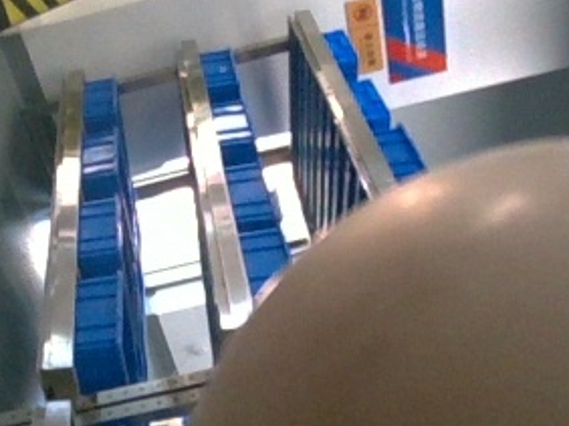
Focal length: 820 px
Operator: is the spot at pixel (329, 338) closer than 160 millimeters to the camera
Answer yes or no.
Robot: Yes
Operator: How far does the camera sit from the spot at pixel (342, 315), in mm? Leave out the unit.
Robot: 85
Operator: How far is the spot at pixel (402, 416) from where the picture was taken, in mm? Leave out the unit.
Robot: 77
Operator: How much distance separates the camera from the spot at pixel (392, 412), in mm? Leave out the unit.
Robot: 77
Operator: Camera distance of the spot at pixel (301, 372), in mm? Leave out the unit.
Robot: 83
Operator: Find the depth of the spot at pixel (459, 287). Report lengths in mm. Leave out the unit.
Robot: 83
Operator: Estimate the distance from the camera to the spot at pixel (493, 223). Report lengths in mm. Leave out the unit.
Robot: 87
